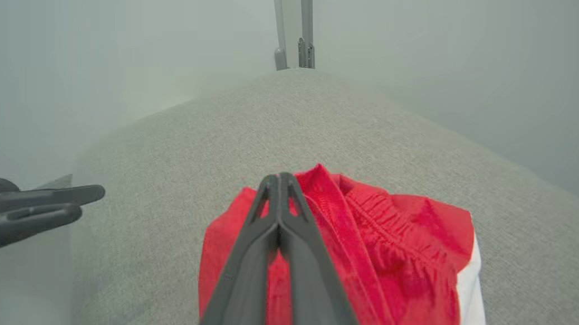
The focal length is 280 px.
Q1. The cushion located at (303, 121) — depth? (in inches) Number only.
A1. 15.7

Q2. Is distance camera to the spot at (42, 204) smaller than 10in? Return a boolean.
A2. True

Q3. Camera distance of the spot at (126, 56)? (in inches) Number only.
A3. 28.3

